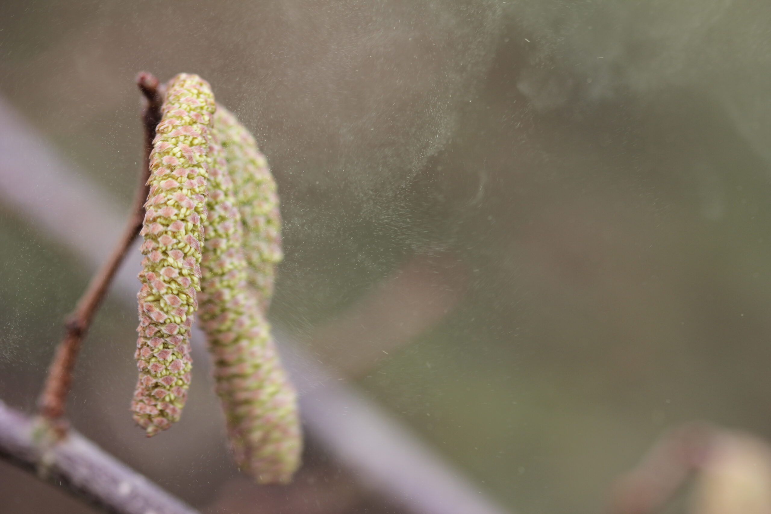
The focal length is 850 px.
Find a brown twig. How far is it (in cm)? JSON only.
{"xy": [100, 278], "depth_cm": 10.8}
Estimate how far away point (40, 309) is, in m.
0.14
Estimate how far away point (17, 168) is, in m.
0.15
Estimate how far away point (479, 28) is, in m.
0.14
